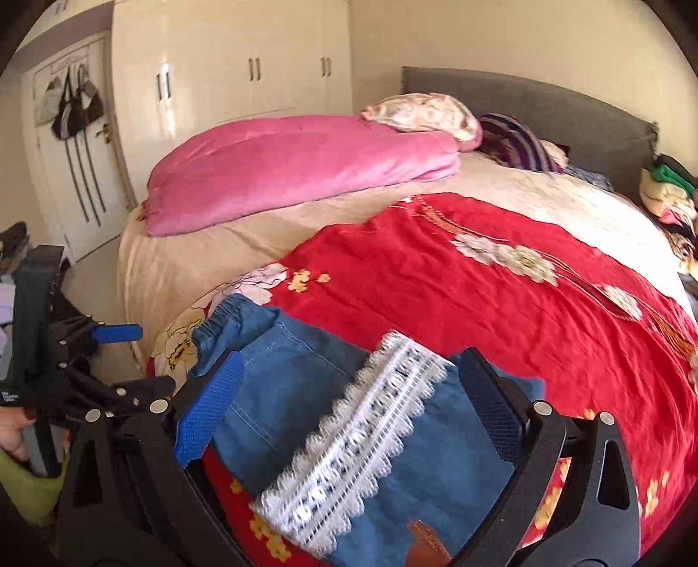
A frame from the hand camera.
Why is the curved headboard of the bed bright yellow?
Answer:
The headboard is actually grey, not bright yellow.
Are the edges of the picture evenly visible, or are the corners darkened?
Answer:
The corners are dark and rounded off, as with a wide-angle lens.
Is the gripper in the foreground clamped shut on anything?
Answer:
No, its jaws are open
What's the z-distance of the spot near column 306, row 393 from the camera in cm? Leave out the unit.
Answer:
23.4
